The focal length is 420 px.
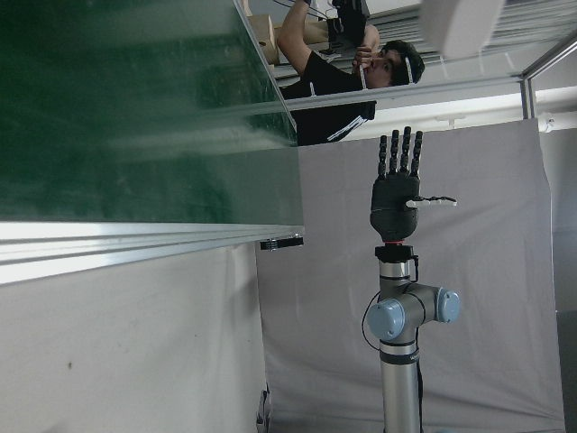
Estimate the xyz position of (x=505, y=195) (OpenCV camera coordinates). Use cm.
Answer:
(67.4, -6.6, 130.2)

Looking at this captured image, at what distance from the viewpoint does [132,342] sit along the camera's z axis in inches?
22.60

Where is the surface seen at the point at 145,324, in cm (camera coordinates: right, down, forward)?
(-21.3, 15.9, 61.3)

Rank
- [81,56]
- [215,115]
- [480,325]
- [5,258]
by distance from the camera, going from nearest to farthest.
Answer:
[5,258] < [81,56] < [215,115] < [480,325]

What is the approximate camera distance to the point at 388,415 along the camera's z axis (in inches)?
35.09

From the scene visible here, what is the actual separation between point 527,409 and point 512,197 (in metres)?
0.663

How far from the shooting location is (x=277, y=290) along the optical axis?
139.1cm

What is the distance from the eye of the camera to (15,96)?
5.28 inches

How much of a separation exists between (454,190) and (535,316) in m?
0.461

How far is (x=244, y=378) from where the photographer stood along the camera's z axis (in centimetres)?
113.5

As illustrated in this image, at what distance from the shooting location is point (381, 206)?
99.8 cm

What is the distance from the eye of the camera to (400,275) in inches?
38.47

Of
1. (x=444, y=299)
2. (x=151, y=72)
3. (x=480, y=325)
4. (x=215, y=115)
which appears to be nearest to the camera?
(x=151, y=72)

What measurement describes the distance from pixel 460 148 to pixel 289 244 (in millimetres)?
650

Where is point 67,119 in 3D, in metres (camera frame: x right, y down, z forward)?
(-0.085, -0.037, 0.158)

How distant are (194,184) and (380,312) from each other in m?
0.646

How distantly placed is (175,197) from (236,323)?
0.895 metres

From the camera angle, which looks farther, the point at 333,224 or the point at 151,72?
the point at 333,224

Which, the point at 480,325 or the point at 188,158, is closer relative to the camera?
the point at 188,158

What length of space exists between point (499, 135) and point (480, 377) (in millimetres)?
763

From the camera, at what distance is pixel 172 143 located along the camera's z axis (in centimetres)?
25.9

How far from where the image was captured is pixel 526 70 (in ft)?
4.179

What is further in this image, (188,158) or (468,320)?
(468,320)
